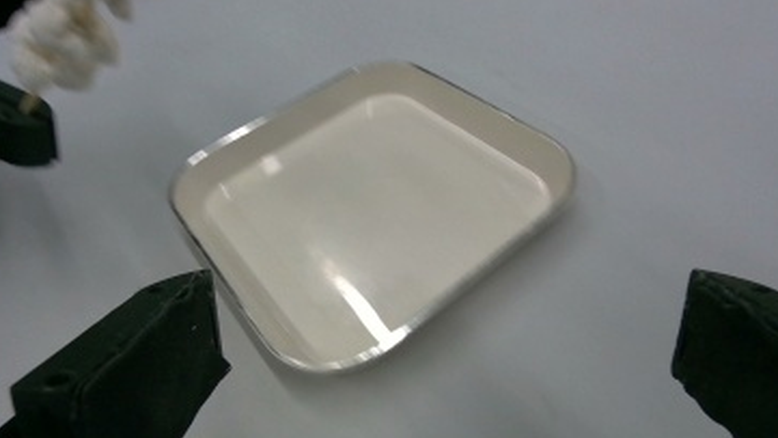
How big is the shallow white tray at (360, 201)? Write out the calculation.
Actual size ≈ 15.0 cm
Edge pixels: (231, 292), (500, 113)
Size in pixels = √((500 − 231)² + (292 − 113)²) = 323 px
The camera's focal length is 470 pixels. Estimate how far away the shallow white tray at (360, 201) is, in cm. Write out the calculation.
Distance = focal length × actual size / size in pixels = 470 × 15.0 / 323 = 21.8 cm
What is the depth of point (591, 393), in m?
0.159
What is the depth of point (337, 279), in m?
0.199
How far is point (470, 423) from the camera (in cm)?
15.8
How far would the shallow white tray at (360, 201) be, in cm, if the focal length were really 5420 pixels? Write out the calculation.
Distance = focal length × actual size / size in pixels = 5420 × 15.0 / 323 = 251.7 cm
